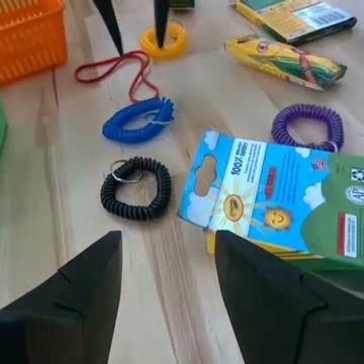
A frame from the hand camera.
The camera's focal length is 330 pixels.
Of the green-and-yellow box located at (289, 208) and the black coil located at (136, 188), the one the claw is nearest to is the green-and-yellow box.
